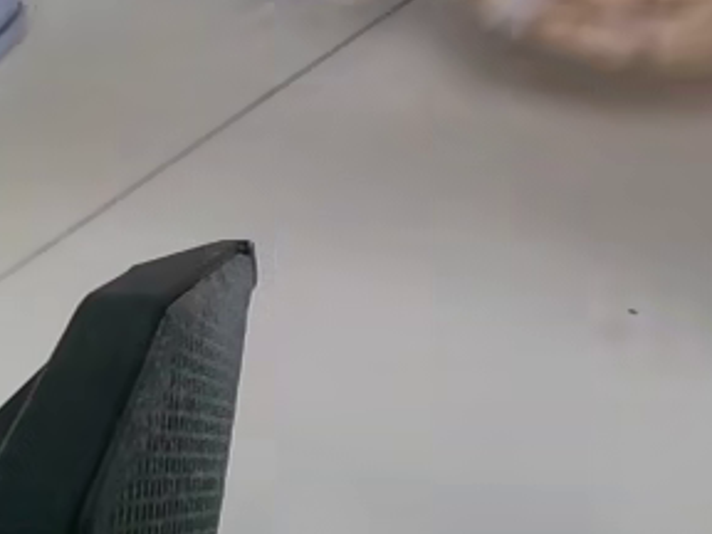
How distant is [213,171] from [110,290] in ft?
0.775

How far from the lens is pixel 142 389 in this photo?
0.072 meters

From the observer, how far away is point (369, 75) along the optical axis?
361 millimetres

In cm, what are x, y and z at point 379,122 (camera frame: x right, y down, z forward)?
(0.9, -5.0, 33.6)

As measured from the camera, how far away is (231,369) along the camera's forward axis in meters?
0.098

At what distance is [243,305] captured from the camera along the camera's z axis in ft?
0.339

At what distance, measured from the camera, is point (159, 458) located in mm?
75

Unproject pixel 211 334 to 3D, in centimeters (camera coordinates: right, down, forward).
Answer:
(-1.3, 0.6, 9.1)

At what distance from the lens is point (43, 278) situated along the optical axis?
0.931 ft

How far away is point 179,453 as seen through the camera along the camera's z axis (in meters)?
0.080

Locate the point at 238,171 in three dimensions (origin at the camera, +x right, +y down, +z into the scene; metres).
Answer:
(-0.037, -0.031, 0.319)

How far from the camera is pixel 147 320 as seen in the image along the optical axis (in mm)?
78

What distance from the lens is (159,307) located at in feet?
0.259
